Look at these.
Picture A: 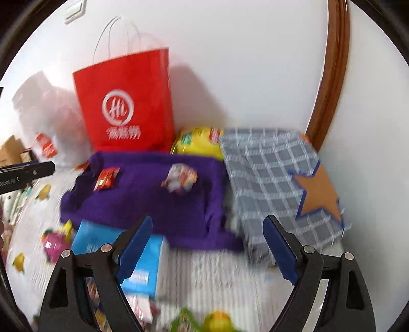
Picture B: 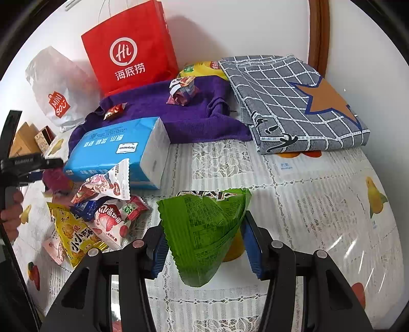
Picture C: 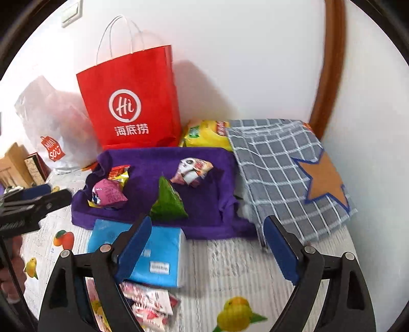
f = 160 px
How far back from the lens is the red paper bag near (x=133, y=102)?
Approx. 28.6 centimetres.
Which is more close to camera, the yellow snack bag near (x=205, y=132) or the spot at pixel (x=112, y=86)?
The spot at pixel (x=112, y=86).
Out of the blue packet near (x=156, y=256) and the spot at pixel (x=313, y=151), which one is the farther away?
The spot at pixel (x=313, y=151).
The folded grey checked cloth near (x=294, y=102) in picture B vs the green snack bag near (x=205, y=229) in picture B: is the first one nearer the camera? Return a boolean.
False
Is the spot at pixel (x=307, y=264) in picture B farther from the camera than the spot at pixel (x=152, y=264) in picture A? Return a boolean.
False
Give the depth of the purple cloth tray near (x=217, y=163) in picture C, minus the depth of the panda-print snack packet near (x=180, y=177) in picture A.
8.4 centimetres.
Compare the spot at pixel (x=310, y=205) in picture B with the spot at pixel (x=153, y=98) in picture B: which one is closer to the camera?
The spot at pixel (x=310, y=205) in picture B.
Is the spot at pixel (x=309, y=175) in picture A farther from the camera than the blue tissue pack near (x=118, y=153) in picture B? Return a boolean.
True
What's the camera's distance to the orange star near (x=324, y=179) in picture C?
Approx. 29.6 centimetres.
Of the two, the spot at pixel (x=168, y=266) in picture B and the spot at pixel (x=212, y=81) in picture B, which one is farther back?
The spot at pixel (x=212, y=81) in picture B.
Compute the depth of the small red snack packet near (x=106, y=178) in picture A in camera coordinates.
Approx. 30.0 centimetres.
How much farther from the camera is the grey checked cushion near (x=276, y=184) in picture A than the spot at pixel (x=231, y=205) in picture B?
22.1 centimetres.
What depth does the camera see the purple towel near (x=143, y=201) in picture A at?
Approx. 29.1 centimetres.
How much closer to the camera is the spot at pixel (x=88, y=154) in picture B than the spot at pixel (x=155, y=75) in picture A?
7.6 centimetres.
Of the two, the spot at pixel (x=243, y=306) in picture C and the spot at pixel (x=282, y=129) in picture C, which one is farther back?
The spot at pixel (x=282, y=129) in picture C.
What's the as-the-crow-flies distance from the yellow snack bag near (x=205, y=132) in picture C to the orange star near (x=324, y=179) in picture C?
Approx. 31.8 centimetres.
